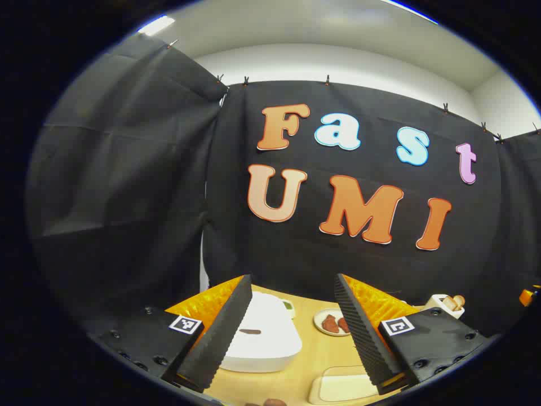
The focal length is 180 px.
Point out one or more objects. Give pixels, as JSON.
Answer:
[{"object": "wooden table", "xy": [322, 349]}, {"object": "rice cooker", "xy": [263, 332]}]

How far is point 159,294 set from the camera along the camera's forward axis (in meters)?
0.780

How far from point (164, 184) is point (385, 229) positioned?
105.6 cm

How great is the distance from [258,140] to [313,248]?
0.696 meters

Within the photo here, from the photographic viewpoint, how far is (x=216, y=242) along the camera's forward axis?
41.62 inches

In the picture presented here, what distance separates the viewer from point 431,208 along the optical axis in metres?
0.590

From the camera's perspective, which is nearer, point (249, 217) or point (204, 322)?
point (204, 322)

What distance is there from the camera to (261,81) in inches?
37.78

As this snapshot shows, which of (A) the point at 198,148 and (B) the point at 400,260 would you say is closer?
(B) the point at 400,260

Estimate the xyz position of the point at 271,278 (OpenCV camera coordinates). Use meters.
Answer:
(-0.003, 0.454, 0.887)

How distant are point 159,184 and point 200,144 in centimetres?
35.6

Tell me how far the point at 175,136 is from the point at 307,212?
78.3 centimetres

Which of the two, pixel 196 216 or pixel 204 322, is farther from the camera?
pixel 196 216

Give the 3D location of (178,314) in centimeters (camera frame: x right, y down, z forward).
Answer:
(-5.1, 6.5, 6.8)

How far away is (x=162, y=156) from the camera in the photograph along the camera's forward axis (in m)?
0.719

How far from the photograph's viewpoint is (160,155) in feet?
2.325

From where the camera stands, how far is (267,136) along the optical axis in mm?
911

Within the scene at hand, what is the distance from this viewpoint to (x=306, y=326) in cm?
47.8
